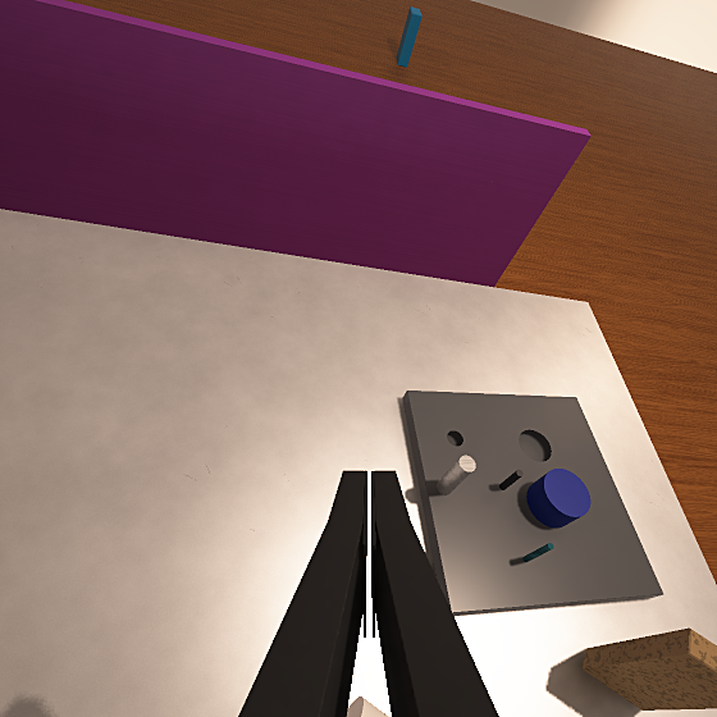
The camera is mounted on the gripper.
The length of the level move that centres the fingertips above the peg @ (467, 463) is 7 in.
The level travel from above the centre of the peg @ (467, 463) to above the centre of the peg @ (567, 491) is 4 in.
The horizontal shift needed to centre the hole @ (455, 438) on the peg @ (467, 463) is 2 in.
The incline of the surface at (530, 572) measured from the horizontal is 0 deg.
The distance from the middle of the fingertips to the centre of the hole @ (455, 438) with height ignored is 9 in.
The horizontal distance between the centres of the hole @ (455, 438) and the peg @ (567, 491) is 4 in.
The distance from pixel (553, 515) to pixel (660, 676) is 5 in.
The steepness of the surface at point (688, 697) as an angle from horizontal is 90 deg.
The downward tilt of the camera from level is 50 deg.
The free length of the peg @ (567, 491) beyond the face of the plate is 1 in.
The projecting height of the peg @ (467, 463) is 2 in.
